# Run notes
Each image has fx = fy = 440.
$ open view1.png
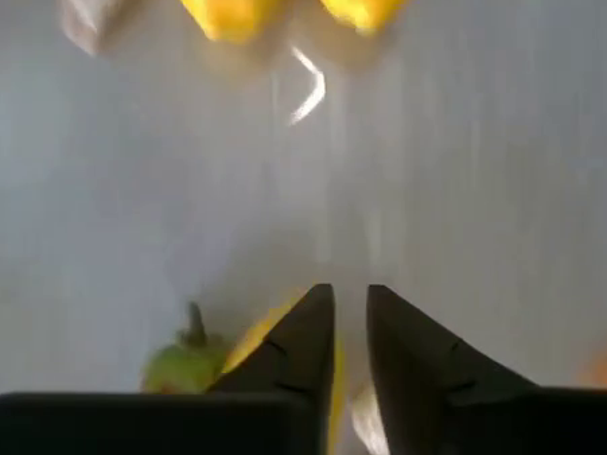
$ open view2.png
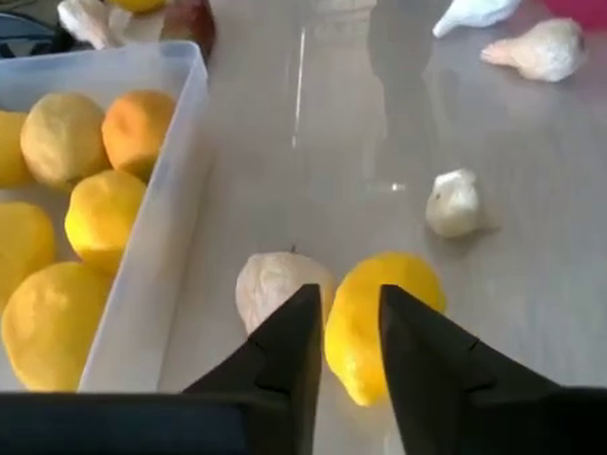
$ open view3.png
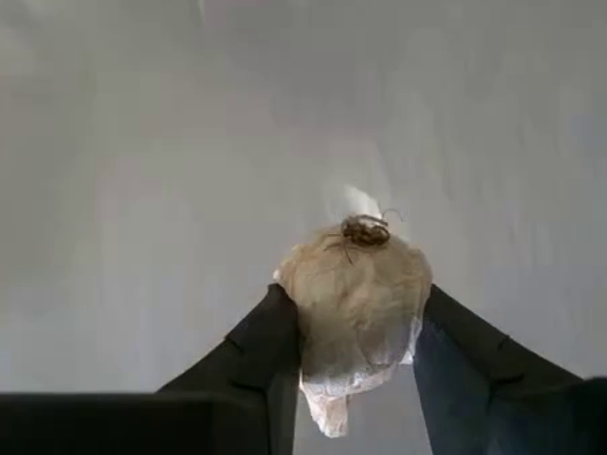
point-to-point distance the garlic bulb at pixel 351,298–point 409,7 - 166 mm
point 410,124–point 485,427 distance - 133 mm
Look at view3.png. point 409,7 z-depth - 196 mm
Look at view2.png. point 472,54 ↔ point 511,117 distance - 81 mm
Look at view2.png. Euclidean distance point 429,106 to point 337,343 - 209 mm
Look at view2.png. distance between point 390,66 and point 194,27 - 176 mm
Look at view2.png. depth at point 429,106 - 314 mm
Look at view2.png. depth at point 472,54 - 344 mm
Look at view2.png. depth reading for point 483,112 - 301 mm
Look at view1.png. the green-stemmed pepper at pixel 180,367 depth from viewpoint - 160 mm
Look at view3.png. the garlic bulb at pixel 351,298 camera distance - 80 mm
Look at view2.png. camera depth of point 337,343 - 174 mm
